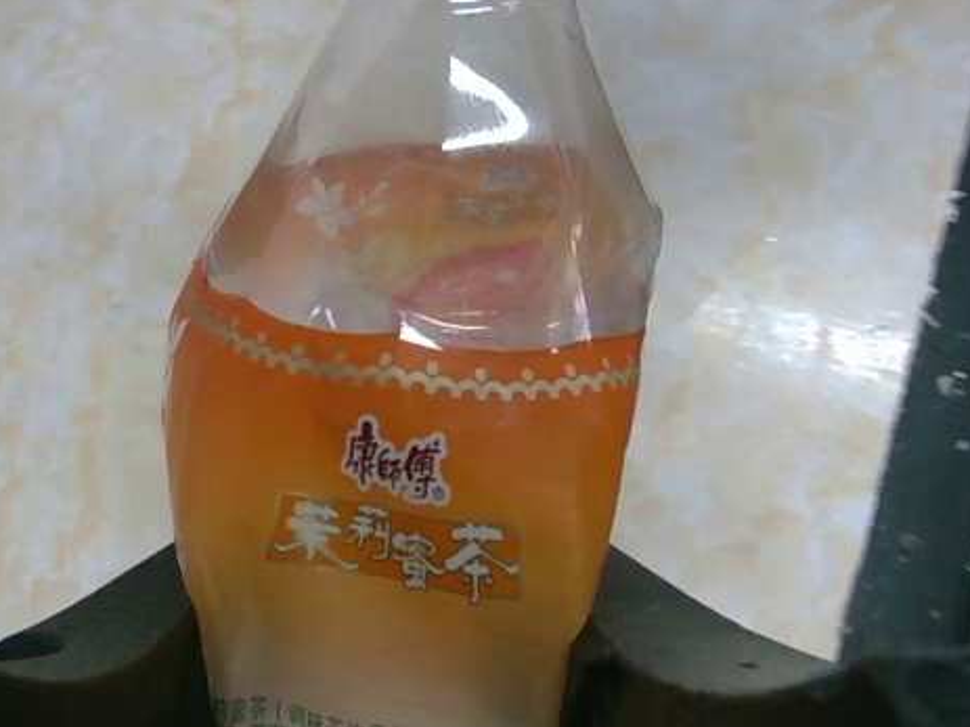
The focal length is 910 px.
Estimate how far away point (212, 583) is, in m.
0.087
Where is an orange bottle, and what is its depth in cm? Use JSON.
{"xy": [409, 317], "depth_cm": 7.9}
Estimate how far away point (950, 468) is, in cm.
27.4
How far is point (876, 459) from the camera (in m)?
0.274
